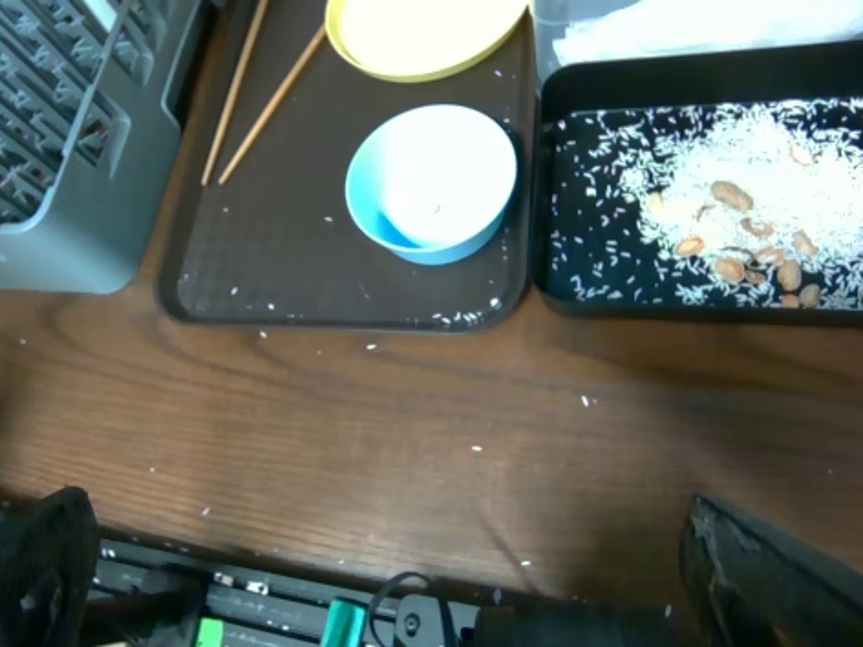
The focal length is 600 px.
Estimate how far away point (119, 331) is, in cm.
50.1
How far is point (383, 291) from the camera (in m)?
0.44
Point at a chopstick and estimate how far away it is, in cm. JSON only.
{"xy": [315, 44], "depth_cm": 55.2}
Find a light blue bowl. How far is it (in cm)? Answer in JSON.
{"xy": [432, 167], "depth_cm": 45.0}
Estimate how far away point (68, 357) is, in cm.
50.8
